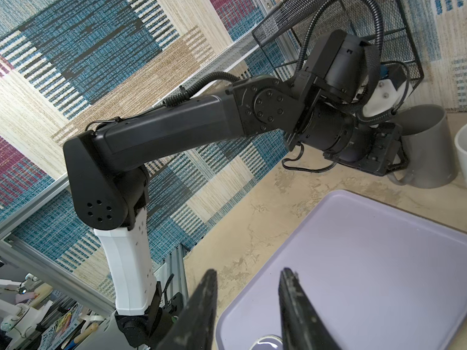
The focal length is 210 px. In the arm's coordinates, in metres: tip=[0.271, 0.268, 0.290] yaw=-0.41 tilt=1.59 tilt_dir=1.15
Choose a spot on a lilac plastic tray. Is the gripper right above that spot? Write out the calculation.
Lilac plastic tray: at (393, 274)
Where the gripper would land: below the image
Gap right in the image ≈ 0.079 m
Gap up in the image ≈ 0.142 m
Image right, in the arm's axes = (cos(yaw), sin(yaw)) = (cos(-0.41), sin(-0.41)) = (0.917, -0.399)
Image up, in the arm's axes = (-sin(yaw), cos(yaw)) = (0.399, 0.917)
Move = gap right × image right + gap up × image up = 0.079 × (0.917, -0.399) + 0.142 × (0.399, 0.917) = (0.129, 0.099) m
New position = tip + move = (0.271, 0.268) + (0.129, 0.099) = (0.400, 0.367) m
Distance to move = √(0.129² + 0.099²) = 0.163 m
Lined up (within 0.02 m)? 0.163 ≥ 0.02, so no
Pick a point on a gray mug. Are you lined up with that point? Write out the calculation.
Gray mug: at (432, 171)
Where the gripper would land: below the image
Gap right in the image ≈ 0.215 m
Gap up in the image ≈ 0.233 m
Image right, in the arm's axes = (cos(yaw), sin(yaw)) = (cos(-0.41), sin(-0.41)) = (0.917, -0.399)
Image up, in the arm's axes = (-sin(yaw), cos(yaw)) = (0.399, 0.917)
Move = gap right × image right + gap up × image up = 0.215 × (0.917, -0.399) + 0.233 × (0.399, 0.917) = (0.290, 0.128) m
New position = tip + move = (0.271, 0.268) + (0.290, 0.128) = (0.561, 0.396) m
Distance to move = √(0.290² + 0.128²) = 0.317 m
Lined up (within 0.02 m)? 0.317 ≥ 0.02, so no
